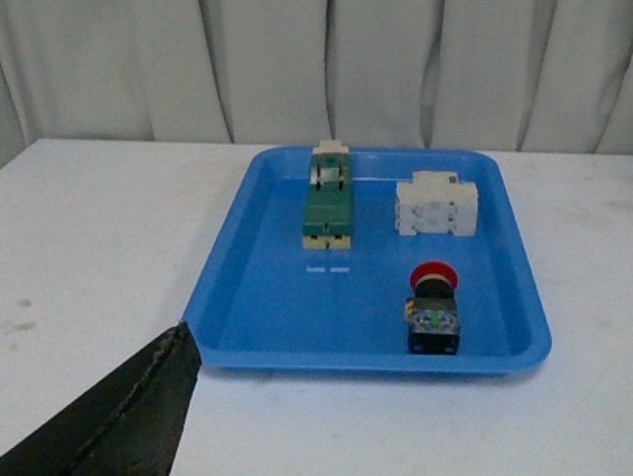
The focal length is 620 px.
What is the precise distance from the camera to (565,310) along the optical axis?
49.3cm

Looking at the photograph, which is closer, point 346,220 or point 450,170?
point 346,220

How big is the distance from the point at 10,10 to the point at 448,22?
0.474 meters

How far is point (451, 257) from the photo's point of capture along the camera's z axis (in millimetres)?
555

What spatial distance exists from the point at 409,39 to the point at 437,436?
41.9cm

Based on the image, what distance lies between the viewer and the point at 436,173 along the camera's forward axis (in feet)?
1.988

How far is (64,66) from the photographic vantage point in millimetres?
729

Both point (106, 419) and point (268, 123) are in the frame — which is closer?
point (106, 419)

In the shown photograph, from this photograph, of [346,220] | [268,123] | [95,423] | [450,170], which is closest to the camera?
[95,423]

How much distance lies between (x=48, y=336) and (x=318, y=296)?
208mm

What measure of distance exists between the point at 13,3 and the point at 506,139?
22.37 inches

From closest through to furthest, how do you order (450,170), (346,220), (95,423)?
(95,423), (346,220), (450,170)

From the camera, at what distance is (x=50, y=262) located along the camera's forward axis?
583 mm

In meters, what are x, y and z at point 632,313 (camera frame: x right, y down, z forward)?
(0.258, 0.062, 0.486)

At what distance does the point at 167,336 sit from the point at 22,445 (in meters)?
0.025

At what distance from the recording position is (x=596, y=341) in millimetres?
463

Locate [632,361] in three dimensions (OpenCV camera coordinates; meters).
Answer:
(0.234, 0.092, 0.443)

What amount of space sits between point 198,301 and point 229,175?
0.259 meters

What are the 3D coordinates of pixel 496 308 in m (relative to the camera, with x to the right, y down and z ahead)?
(0.146, 0.057, 0.494)

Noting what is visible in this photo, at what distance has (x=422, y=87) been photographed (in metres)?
0.686

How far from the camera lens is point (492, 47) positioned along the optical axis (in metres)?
0.642

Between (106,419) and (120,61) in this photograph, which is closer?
(106,419)

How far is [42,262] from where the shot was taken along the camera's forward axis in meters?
0.583
